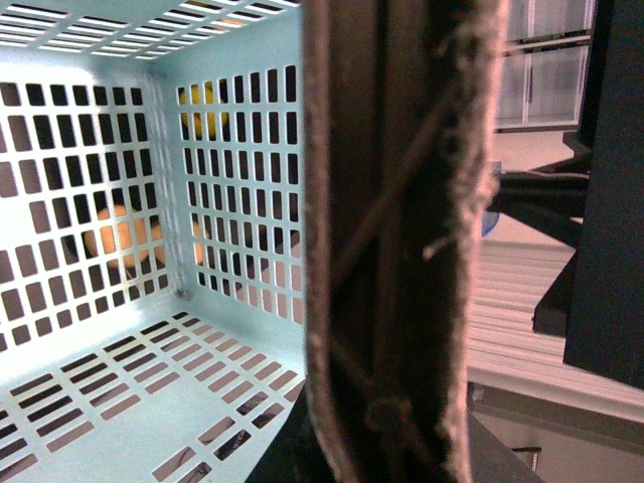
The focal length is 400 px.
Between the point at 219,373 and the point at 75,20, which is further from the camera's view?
the point at 219,373

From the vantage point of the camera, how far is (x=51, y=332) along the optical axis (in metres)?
0.293

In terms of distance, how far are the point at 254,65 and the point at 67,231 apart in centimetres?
17.9

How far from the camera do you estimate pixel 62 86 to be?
0.268 meters

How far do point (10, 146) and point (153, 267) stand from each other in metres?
0.139

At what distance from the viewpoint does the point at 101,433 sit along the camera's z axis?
24.2 cm

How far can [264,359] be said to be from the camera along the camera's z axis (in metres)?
0.310

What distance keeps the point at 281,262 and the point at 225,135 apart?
0.375ft

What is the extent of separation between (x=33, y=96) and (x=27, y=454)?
220mm

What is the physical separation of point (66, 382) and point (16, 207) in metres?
0.125

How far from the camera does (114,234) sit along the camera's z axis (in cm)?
31.7

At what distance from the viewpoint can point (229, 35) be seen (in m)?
0.259

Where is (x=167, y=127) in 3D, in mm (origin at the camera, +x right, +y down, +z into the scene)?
(-125, -96, 323)

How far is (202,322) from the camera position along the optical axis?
0.357 metres

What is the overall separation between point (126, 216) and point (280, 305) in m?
0.145

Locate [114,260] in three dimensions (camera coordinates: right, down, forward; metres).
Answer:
(-0.167, 0.011, 0.322)

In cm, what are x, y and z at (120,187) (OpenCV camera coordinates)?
(-16.0, -4.6, 31.6)

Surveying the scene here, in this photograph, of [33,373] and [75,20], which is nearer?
[75,20]

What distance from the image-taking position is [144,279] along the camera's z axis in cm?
34.8

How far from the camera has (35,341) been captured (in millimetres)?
285
